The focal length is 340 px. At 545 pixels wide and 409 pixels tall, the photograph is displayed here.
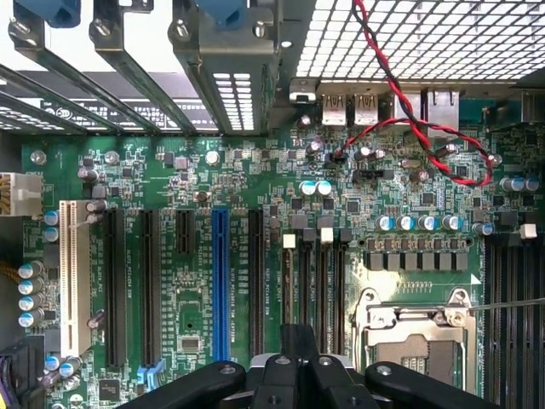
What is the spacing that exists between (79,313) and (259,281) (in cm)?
10.2

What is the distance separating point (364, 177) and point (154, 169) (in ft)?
0.400

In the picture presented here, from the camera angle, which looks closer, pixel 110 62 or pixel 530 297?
pixel 110 62

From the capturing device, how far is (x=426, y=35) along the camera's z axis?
0.395 feet

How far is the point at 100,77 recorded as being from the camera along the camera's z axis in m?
0.111

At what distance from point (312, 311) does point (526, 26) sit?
0.165 metres

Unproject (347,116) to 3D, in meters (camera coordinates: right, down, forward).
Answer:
(0.044, -0.053, 0.194)

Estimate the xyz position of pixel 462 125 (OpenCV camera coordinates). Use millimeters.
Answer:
(117, -51, 204)

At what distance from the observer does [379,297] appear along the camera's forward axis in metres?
0.203

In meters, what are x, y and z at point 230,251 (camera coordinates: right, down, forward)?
(-0.025, 0.026, 0.200)

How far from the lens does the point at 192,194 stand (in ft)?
0.650

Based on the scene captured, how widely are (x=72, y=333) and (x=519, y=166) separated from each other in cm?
28.0

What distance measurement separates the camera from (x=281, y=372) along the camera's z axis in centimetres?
9.3

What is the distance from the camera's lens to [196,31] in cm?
8.8

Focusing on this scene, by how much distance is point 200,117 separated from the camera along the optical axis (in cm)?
16.5

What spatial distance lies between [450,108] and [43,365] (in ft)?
0.877

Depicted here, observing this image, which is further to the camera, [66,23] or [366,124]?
[366,124]

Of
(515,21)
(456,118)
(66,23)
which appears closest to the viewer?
(66,23)

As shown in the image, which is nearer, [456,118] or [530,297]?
[456,118]

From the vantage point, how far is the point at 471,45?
0.418ft

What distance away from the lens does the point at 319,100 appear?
19.0 cm

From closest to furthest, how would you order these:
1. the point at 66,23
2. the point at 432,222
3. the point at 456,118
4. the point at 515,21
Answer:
the point at 66,23 → the point at 515,21 → the point at 456,118 → the point at 432,222

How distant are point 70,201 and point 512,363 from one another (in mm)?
278
